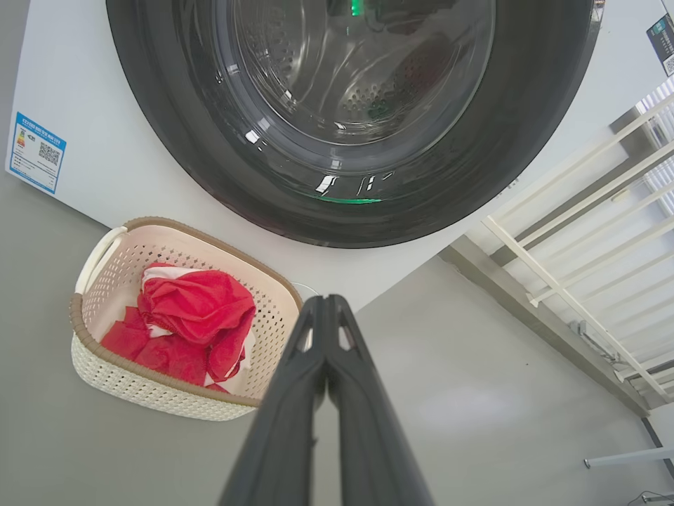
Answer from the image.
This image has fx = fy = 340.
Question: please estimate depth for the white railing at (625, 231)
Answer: 1668 millimeters

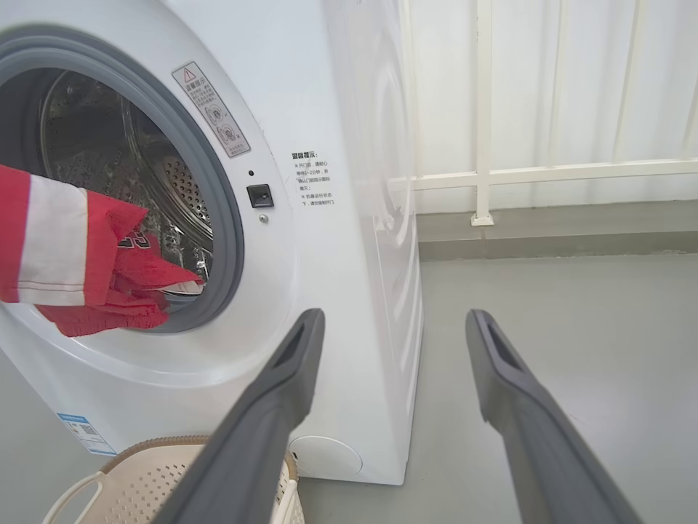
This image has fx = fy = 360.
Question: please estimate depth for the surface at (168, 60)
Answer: 326 millimeters

